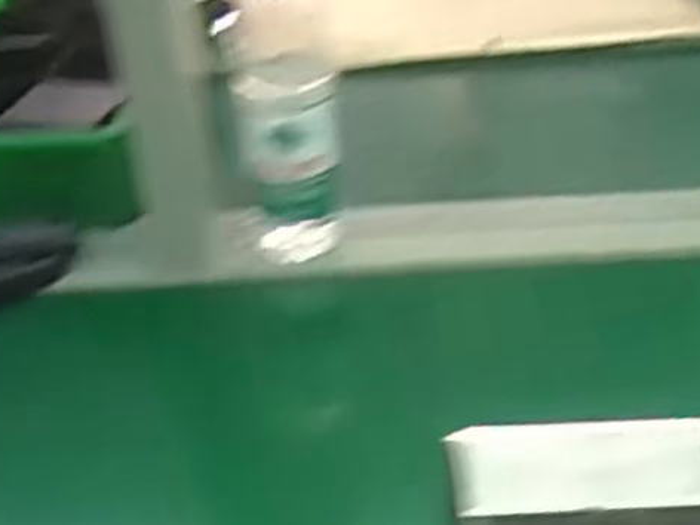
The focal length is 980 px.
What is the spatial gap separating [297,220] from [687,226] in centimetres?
31.0

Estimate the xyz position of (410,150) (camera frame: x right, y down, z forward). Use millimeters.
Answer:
(61, -114, 998)

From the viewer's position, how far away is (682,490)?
34.4cm

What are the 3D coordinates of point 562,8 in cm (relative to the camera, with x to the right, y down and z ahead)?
(25.3, -30.3, 118.1)

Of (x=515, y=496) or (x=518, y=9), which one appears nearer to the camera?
(x=515, y=496)

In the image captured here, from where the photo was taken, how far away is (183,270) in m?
0.73

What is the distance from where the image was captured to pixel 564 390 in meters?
0.94

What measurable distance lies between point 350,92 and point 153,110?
360 millimetres

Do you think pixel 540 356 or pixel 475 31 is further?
pixel 475 31

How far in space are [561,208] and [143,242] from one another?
338 millimetres

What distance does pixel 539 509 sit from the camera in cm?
34.1

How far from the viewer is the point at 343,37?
3.779 feet

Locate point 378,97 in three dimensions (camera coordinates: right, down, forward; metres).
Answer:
(0.029, -0.166, 0.985)

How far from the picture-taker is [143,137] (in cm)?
67.2

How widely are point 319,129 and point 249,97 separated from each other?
5.4 centimetres

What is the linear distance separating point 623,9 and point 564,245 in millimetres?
501

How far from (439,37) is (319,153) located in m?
0.53

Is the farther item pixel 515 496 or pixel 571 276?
pixel 571 276

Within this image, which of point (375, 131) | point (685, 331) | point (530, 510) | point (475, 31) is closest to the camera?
point (530, 510)

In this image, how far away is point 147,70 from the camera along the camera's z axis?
64.6 cm

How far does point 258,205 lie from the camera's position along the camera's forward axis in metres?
0.74

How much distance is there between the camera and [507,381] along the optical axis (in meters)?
0.94

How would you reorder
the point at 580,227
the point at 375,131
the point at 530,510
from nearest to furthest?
the point at 530,510
the point at 580,227
the point at 375,131
